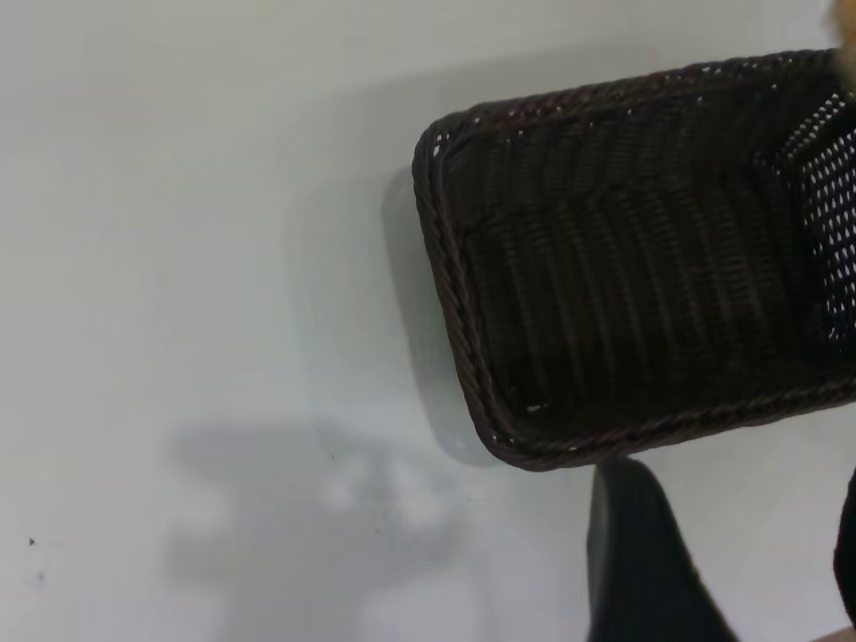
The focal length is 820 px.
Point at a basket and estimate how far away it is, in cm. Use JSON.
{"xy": [642, 268], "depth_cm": 52.6}
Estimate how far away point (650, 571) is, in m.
0.092
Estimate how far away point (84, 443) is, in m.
0.481
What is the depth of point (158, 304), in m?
0.500
